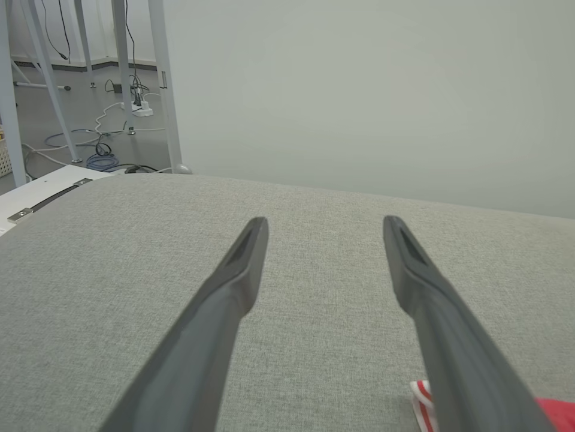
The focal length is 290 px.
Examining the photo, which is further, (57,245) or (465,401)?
(57,245)

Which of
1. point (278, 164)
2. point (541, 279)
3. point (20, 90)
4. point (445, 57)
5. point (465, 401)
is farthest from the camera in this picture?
point (20, 90)

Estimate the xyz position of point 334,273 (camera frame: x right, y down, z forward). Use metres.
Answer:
(0.047, 0.057, 0.291)

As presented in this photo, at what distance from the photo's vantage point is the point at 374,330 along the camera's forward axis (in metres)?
0.241

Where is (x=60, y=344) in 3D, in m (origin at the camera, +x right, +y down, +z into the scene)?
(-0.170, 0.096, 0.229)

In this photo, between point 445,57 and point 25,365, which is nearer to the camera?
point 25,365

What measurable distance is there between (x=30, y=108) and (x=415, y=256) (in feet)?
8.087

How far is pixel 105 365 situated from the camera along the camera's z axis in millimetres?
216

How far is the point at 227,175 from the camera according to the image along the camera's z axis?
74.4cm

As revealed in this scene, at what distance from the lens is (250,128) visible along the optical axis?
25.99 inches

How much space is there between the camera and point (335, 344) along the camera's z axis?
9.14 inches

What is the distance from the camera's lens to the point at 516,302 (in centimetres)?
26.8

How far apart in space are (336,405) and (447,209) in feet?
1.139

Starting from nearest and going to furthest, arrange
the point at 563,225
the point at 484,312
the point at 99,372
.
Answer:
the point at 99,372 < the point at 484,312 < the point at 563,225

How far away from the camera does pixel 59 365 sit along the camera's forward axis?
21.5 centimetres

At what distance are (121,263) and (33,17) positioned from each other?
1.216 metres

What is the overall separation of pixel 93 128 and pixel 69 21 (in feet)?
4.089

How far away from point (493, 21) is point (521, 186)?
0.373 meters

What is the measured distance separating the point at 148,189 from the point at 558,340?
500 millimetres

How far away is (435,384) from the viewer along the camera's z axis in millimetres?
62

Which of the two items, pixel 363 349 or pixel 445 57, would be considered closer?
pixel 363 349

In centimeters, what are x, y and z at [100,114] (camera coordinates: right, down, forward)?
(-111.2, -60.8, 178.7)

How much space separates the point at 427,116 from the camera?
577 millimetres
